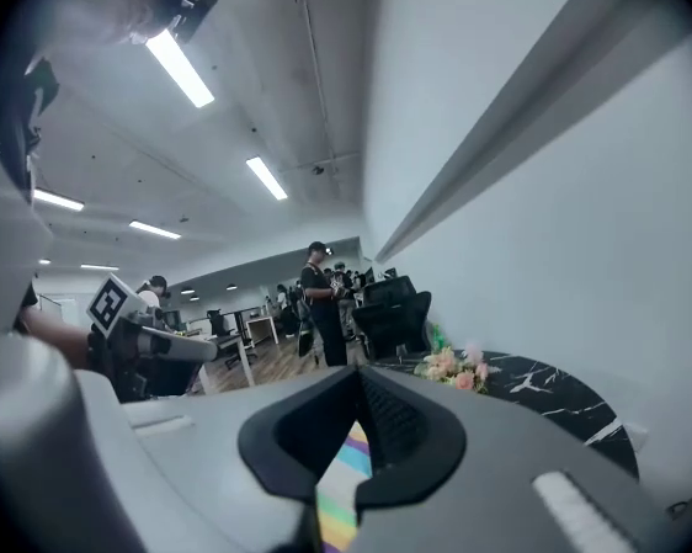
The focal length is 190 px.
* **pixel (x=333, y=206) range from camera:** 4.3 m.
* **camera proximity pixel (x=319, y=170) vs pixel (x=384, y=111):** Pixel (x=384, y=111).
* **pixel (x=289, y=217) camera depth:** 4.3 m.
* **depth at pixel (x=200, y=221):** 4.0 m.
* **camera range to pixel (x=427, y=259):** 1.6 m.
* **pixel (x=454, y=222) z-depth:** 1.0 m.
